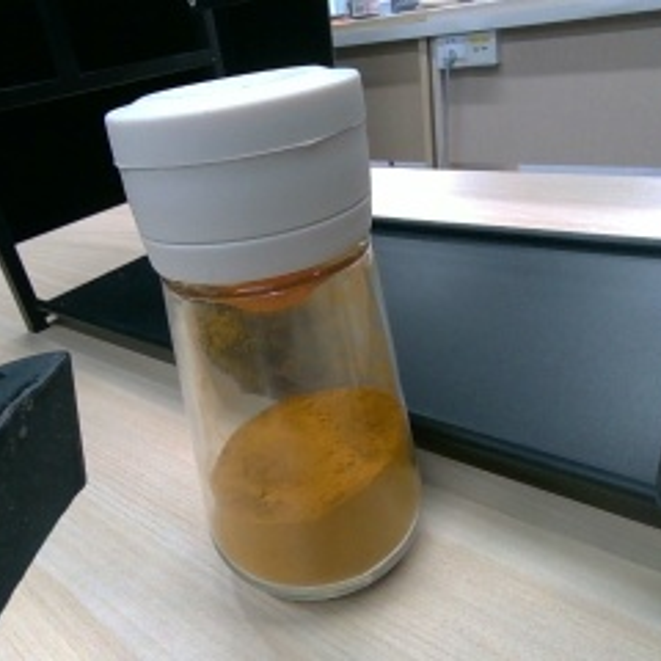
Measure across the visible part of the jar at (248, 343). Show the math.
Real span ≈ 5.1 cm
Opposite edges: (176, 359), (383, 315)
Span in pixels = sqrt((383 - 176)^2 + (359 - 315)^2) = 212 px
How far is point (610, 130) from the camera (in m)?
1.55
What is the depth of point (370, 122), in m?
2.00
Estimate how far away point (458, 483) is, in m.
0.19
